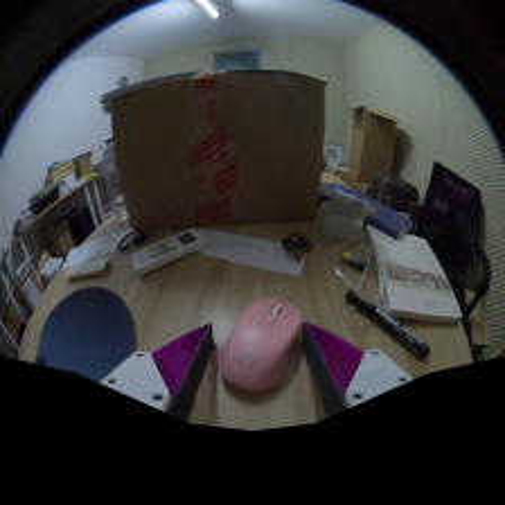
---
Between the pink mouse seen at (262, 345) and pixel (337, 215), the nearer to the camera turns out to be the pink mouse seen at (262, 345).
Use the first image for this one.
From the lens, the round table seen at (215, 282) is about 267 millimeters away.
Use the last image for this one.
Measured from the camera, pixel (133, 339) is 181 millimeters away.
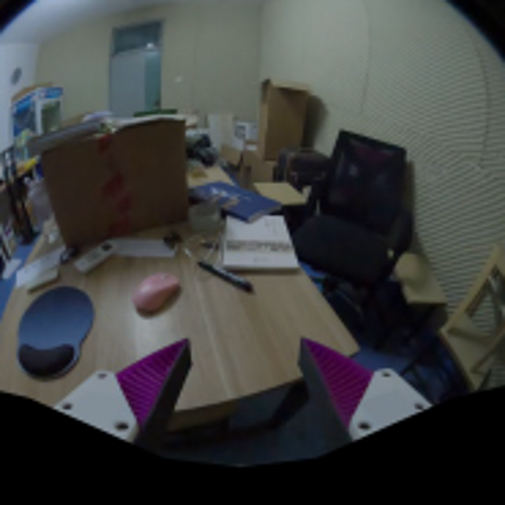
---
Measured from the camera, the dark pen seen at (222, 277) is 515 millimeters away.
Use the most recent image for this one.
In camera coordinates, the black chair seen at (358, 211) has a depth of 1316 millimeters.
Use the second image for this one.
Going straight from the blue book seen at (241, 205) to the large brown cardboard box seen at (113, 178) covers 402 millimeters.
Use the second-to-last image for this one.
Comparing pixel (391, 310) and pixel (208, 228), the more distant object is pixel (208, 228).
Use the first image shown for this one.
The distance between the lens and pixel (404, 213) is 1292 millimeters.
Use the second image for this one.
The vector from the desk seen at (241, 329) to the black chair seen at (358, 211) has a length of 1177 millimeters.
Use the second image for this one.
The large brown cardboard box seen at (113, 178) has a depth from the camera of 530 millimeters.
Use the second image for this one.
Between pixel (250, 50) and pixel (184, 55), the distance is 1073 millimeters.
